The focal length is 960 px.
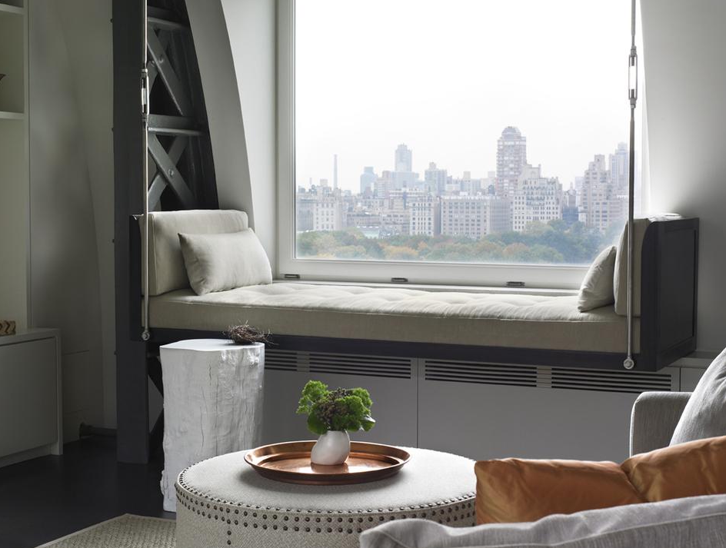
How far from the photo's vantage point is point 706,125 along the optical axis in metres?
4.29

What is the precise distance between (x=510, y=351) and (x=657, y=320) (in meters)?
0.63

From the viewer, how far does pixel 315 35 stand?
18.0 feet

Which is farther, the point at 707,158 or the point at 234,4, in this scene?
the point at 234,4

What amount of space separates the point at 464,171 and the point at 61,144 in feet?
7.21

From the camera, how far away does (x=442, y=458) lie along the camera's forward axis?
3.03 m

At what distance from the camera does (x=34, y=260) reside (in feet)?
16.6

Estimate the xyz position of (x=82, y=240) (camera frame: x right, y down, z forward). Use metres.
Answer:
(-1.57, -0.19, 5.38)

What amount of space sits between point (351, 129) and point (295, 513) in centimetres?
329

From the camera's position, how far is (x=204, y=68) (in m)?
5.21

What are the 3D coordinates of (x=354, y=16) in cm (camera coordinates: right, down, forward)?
(-5, -145, 538)

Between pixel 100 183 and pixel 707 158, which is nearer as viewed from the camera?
pixel 707 158

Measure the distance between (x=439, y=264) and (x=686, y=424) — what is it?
309 centimetres

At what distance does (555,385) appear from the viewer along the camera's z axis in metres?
4.14

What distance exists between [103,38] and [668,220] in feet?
10.5

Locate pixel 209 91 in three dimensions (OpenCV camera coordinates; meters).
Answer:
(-0.84, -1.00, 5.26)

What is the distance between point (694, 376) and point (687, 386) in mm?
49

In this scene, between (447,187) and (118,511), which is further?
(447,187)

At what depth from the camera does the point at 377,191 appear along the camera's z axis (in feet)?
17.8

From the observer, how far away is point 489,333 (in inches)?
160

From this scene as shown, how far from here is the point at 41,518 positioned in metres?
3.96
